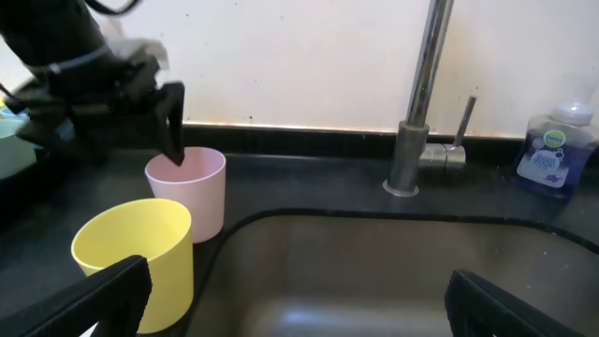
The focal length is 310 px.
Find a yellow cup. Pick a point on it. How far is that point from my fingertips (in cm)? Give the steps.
Where the fingertips would meet: pixel (299, 280), depth ≈ 9.7 cm
Yellow cup: pixel (138, 248), depth ≈ 25.8 cm
Forward = object depth - fingertip depth = 25.8 - 9.7 = 16.1 cm
Right of the fingertips ≈ -13.6 cm
Down from the fingertips ≈ 3.1 cm
Total distance = √(forward² + right² + down²) = √(16.1² + (-13.6)² + 3.1²) = 21.3 cm
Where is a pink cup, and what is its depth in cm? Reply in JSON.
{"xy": [188, 190], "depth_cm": 28.2}
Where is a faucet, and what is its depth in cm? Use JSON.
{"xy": [423, 94], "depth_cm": 35.3}
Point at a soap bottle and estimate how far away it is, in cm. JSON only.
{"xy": [553, 149], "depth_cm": 40.2}
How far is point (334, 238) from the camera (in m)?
0.372
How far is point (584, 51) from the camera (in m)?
0.425
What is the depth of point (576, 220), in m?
0.373
